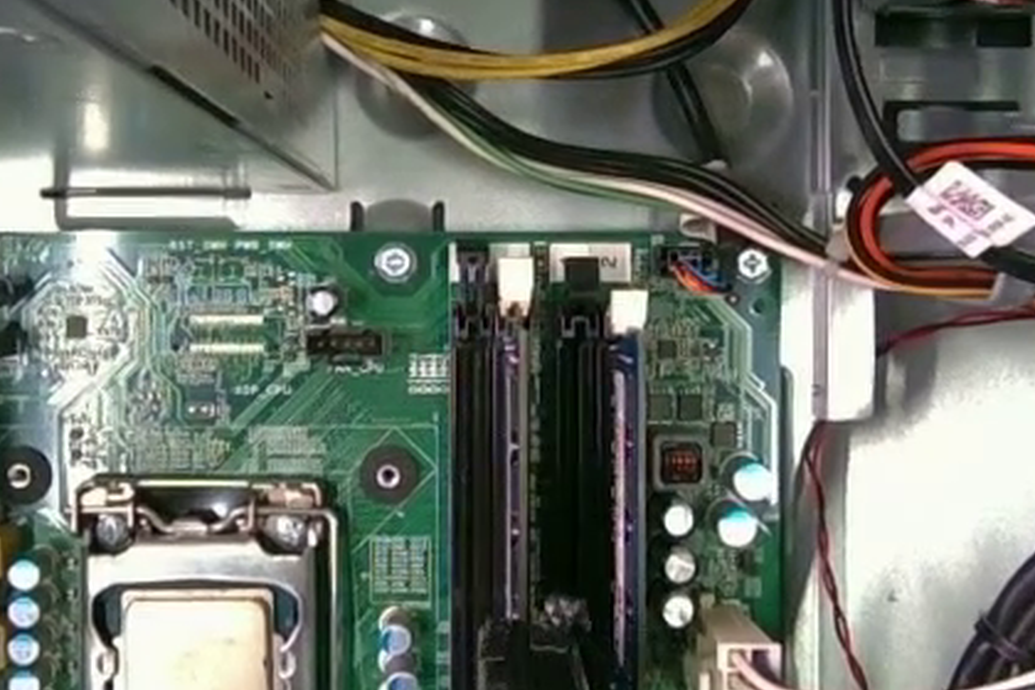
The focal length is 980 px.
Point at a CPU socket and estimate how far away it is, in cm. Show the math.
Pixel: (210, 580)
Endpoints: (86, 643), (333, 635)
Size in pixels = sqrt((333 - 86)^2 + (643 - 635)^2) = 247 px
Real size ≈ 4.9 cm
Depth = focal length * real size / size in pixels = 980 * 4.9 / 247 = 19.4 cm
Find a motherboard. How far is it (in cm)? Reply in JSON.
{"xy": [62, 518], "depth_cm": 19.7}
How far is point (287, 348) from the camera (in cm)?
19.9
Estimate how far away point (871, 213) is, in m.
0.174
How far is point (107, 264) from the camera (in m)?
0.199
